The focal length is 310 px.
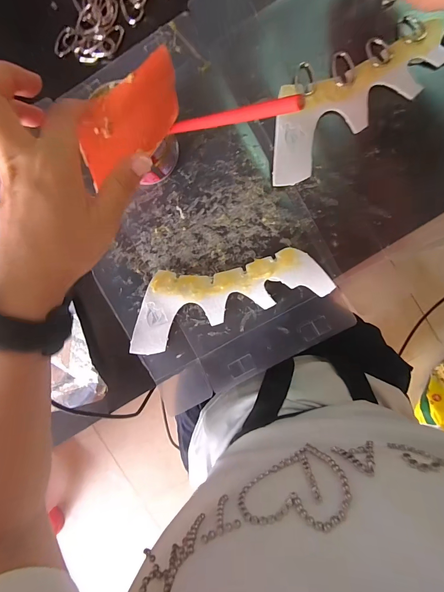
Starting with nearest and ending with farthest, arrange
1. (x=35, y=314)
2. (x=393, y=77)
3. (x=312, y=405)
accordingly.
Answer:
(x=35, y=314) < (x=393, y=77) < (x=312, y=405)

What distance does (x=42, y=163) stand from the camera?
0.19 m

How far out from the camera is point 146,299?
329mm

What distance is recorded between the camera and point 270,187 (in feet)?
1.03

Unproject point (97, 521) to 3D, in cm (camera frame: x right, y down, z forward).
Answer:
(-47.9, 86.6, 119.8)

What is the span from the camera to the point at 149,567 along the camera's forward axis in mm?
227

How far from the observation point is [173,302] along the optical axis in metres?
0.33

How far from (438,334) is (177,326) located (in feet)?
3.28

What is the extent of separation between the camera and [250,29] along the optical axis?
302mm

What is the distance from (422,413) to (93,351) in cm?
107.0

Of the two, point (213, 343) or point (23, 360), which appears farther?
point (213, 343)

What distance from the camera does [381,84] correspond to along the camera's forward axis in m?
0.29

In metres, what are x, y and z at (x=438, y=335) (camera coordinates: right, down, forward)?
(0.696, 0.128, 1.001)

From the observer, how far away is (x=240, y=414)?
0.38 m

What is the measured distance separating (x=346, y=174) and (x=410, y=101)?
3.43 inches

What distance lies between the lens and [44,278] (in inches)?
7.79

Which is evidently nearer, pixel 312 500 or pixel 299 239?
pixel 312 500

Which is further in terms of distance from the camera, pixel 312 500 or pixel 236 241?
pixel 236 241

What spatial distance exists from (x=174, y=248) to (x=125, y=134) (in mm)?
118

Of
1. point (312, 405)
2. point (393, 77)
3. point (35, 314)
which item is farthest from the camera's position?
point (312, 405)

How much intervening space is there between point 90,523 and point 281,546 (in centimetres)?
135.7

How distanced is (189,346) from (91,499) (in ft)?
3.98

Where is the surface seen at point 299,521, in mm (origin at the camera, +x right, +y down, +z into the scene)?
(48, 140, 193)
